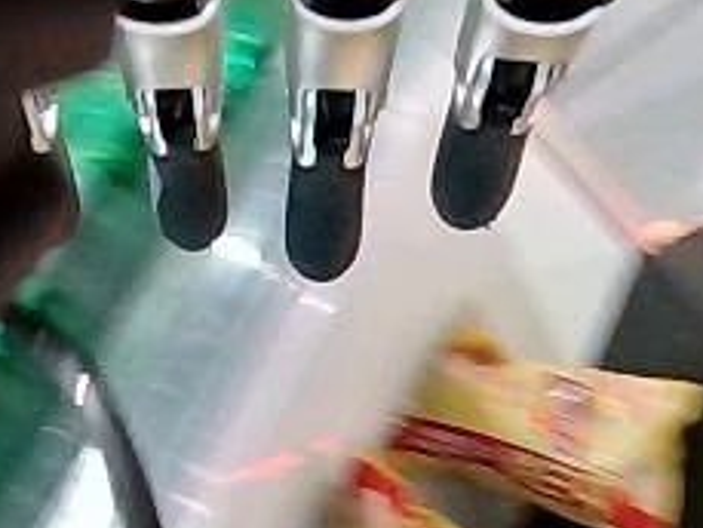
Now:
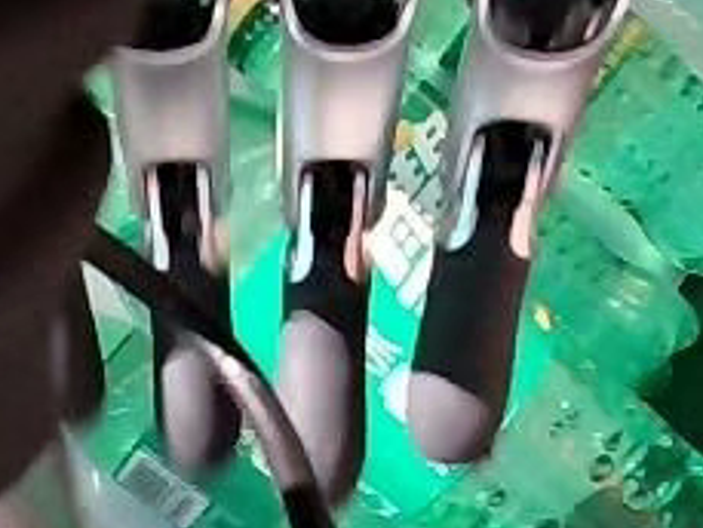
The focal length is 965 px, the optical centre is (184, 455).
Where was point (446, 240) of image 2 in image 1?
moved
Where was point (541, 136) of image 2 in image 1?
moved
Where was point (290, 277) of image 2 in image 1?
moved
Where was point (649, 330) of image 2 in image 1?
out of view
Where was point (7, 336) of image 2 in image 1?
on the gripper
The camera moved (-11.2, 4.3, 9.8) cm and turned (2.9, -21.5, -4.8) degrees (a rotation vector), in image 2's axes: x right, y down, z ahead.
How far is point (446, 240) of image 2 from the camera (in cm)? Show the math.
Same point in image 1: it moved, so can't triangulate
Depth ≈ 14.5 cm
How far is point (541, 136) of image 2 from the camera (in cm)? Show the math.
Same point in image 1: it moved, so can't triangulate
Depth ≈ 13.6 cm
